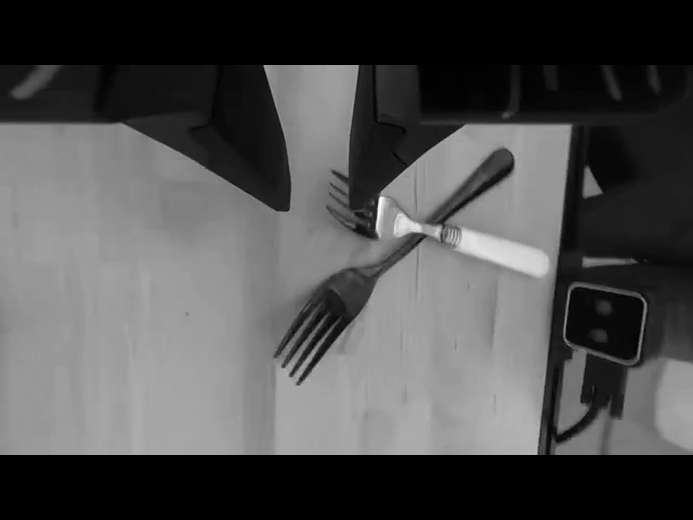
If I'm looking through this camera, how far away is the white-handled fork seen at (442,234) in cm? Maybe 18.6cm.
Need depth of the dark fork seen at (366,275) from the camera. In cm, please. Approximately 17.4cm.
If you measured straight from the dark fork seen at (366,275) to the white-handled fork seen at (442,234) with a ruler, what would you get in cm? That's roughly 4.7cm.
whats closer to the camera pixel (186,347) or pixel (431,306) Pixel (186,347) is in front.
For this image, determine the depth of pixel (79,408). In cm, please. Looks like 13.0cm.
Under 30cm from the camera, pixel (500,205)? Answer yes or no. yes
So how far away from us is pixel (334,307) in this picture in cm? Maybe 16.7cm.
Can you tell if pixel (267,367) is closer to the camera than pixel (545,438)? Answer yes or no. yes
